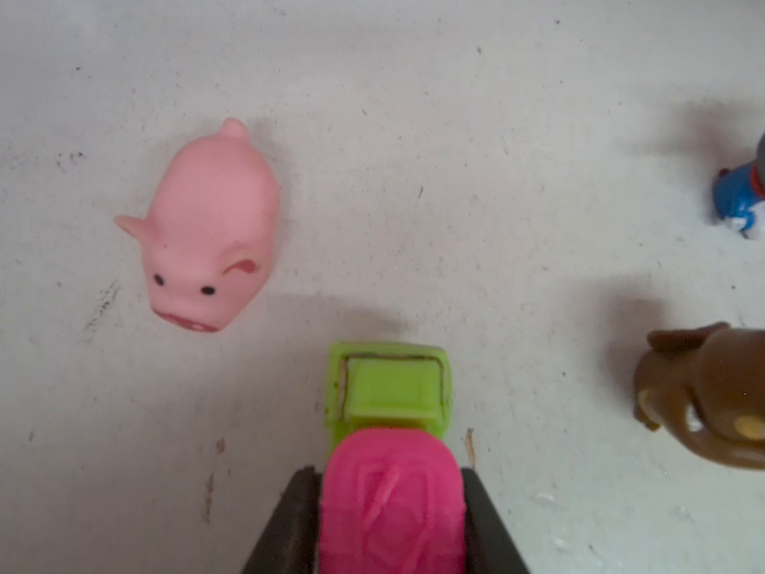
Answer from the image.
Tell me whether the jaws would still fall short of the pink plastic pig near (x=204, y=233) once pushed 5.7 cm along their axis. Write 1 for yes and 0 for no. 0
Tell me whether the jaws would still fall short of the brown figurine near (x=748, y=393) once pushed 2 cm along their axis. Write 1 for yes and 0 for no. 0
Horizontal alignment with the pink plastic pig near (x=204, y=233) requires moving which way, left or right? Left.
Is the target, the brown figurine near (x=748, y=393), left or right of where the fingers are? Right.
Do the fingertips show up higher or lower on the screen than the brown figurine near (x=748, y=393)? Lower.
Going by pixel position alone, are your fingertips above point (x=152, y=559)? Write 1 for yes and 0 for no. 1.
